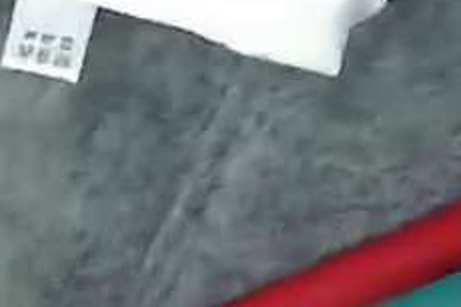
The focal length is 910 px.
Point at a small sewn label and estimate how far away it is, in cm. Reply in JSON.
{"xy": [47, 43], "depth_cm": 18.4}
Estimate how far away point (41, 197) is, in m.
0.201
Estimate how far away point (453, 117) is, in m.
0.184
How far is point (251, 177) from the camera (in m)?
0.196
